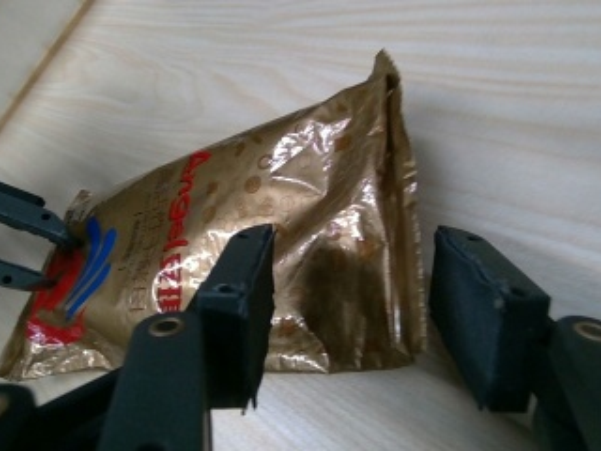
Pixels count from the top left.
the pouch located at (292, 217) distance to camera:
4.8 inches
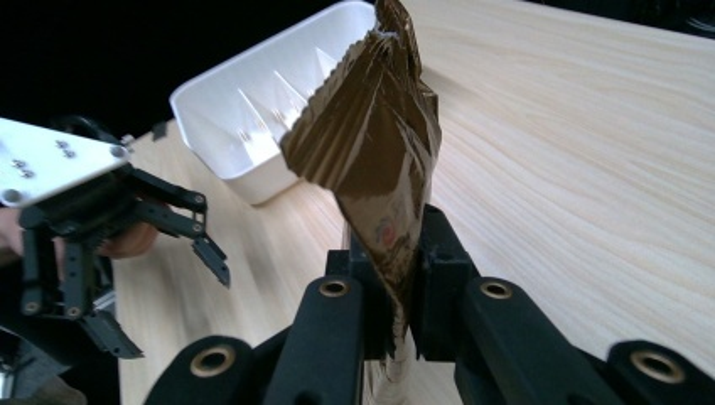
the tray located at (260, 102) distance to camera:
17.3 inches
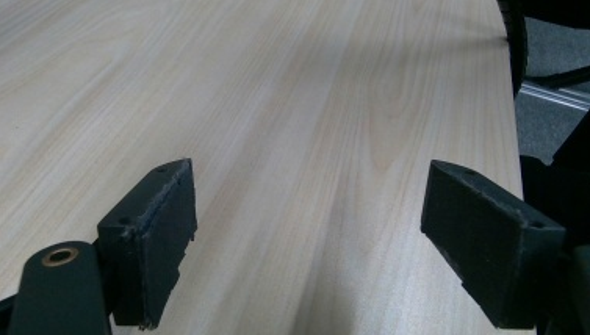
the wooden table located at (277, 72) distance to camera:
7.8 inches
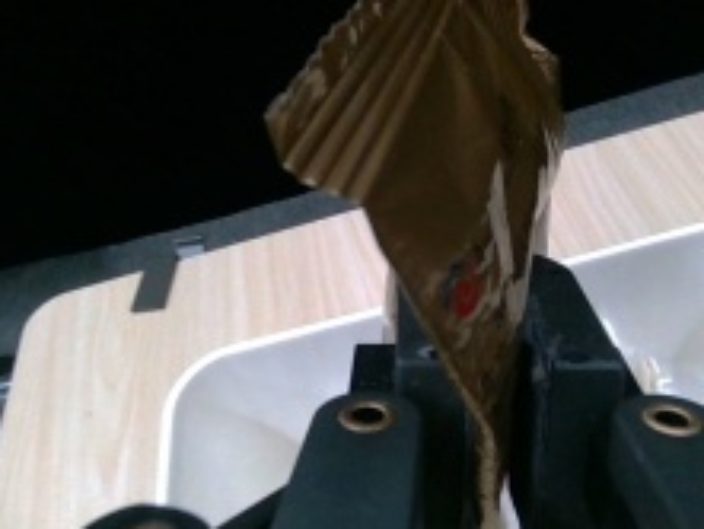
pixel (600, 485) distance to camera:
2.9 inches
